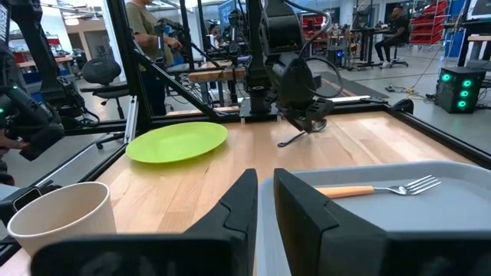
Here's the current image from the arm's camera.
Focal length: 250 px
<question>In a left-to-right scan of the image, is the tan cup at (70, 213) met after or before the midpoint?</question>
<answer>Before.</answer>
<question>If the tan cup at (70, 213) stays put and the orange-handled fork at (428, 182) is nudged so they separate, which way is the orange-handled fork at (428, 182) nudged, left or right, as the camera sees it?</question>
<answer>Right.</answer>
<question>If the camera swivels sideways, in which direction, left or right, is the tray at (433, 211) lost before it is ever centred?</question>
<answer>Left.</answer>
<question>Comparing closeness to the camera, which of these claims is a mistake: the tan cup at (70, 213) is nearer or the orange-handled fork at (428, 182) is nearer?</question>
<answer>The orange-handled fork is nearer.</answer>
